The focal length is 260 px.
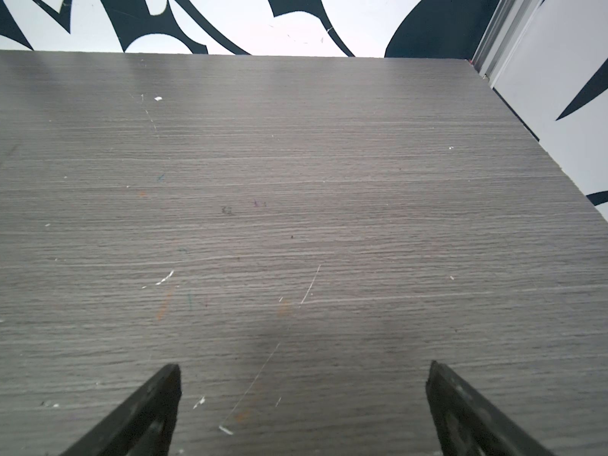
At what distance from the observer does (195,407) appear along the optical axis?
4.96 inches

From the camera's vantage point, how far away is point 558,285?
0.171 meters

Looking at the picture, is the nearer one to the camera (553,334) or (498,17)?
(553,334)

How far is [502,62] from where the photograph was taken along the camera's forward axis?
379 mm

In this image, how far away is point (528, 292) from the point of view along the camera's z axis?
6.59 inches

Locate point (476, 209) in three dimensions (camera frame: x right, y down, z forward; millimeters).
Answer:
(143, -14, 209)

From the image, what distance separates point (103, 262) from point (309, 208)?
0.477ft

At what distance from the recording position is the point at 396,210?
0.206 metres

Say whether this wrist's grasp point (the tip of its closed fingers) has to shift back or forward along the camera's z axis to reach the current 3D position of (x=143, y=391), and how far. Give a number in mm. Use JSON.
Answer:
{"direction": "back", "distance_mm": 17}

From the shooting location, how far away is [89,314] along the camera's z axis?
0.151m

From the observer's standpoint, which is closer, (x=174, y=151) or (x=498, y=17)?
(x=174, y=151)

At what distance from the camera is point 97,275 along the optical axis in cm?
16.5

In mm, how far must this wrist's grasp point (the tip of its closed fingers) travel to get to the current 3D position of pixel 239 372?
58

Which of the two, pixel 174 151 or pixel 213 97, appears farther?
pixel 213 97

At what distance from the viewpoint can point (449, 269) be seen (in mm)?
176

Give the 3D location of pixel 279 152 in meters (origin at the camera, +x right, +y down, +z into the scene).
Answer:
(-0.023, -0.067, 0.243)

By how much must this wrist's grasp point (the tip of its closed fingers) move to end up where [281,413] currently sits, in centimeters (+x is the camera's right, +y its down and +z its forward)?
(-1.1, 3.5, 3.2)

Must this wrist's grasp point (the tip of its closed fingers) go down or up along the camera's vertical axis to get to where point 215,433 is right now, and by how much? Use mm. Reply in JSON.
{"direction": "down", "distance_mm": 40}

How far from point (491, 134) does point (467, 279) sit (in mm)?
184

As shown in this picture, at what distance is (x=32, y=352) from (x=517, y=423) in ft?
0.836

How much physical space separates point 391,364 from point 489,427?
0.258ft

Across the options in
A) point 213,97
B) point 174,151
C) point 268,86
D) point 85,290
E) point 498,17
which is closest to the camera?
point 85,290

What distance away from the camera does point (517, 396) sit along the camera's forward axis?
0.132m

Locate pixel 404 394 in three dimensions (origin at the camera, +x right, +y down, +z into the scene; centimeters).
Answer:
(5.2, 8.1, 13.1)

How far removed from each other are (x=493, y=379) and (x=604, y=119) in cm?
30.3

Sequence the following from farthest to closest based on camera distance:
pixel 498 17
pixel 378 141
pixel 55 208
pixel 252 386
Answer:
pixel 498 17, pixel 378 141, pixel 55 208, pixel 252 386

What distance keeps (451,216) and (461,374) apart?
0.366ft
